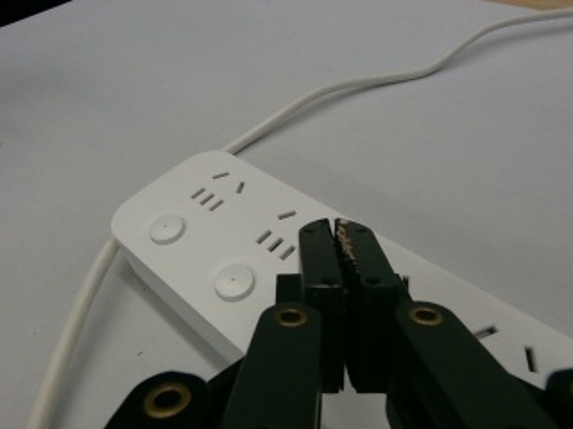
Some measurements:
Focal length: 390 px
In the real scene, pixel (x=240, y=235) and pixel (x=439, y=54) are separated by 23.4 centimeters, point to point.
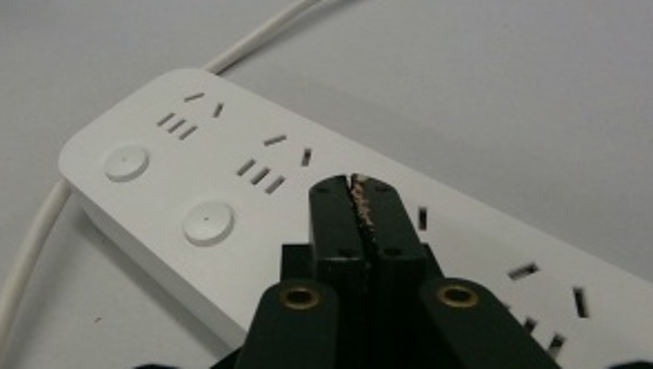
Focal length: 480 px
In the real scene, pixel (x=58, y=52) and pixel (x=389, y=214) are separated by 25.4 centimeters, point to point.
